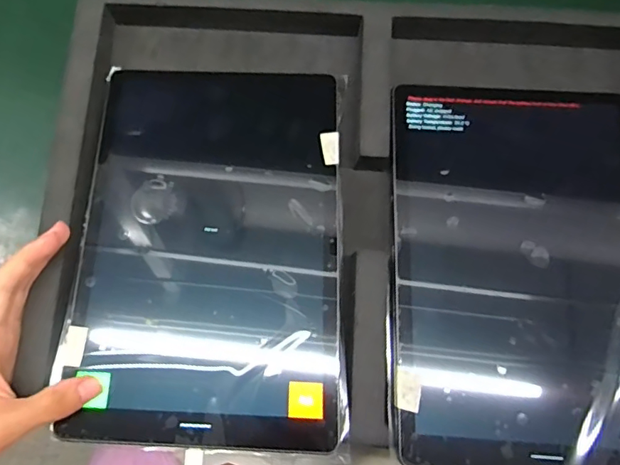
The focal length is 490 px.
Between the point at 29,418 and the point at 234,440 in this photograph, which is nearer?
the point at 29,418

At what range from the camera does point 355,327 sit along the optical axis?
1.012 ft

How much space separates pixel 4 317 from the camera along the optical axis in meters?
0.267

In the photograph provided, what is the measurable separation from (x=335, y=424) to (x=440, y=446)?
0.060 metres

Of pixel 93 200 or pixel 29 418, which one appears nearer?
pixel 29 418

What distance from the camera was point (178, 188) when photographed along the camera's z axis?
1.306 m

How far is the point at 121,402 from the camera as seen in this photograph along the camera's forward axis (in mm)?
280

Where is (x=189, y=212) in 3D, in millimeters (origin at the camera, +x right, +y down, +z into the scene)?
(-337, -54, 1331)

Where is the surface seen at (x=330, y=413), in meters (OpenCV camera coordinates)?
(0.011, 0.105, 0.287)

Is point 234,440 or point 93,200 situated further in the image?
point 93,200

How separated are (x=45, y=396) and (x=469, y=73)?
352 millimetres

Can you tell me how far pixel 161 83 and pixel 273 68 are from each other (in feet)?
0.272

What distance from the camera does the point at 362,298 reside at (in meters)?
0.315

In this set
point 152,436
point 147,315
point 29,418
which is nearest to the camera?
point 29,418

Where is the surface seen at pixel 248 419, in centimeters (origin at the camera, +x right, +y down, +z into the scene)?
(-3.7, 11.0, 28.3)

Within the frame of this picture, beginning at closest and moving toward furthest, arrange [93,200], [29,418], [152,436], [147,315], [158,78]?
[29,418], [152,436], [93,200], [158,78], [147,315]

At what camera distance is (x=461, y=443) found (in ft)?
0.951

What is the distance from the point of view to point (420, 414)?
294 mm

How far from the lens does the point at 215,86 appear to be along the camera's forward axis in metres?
0.354

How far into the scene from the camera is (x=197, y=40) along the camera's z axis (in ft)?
1.204

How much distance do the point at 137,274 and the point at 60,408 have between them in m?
0.962

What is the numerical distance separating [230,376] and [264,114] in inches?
7.11

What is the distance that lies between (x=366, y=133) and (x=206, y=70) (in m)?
0.129
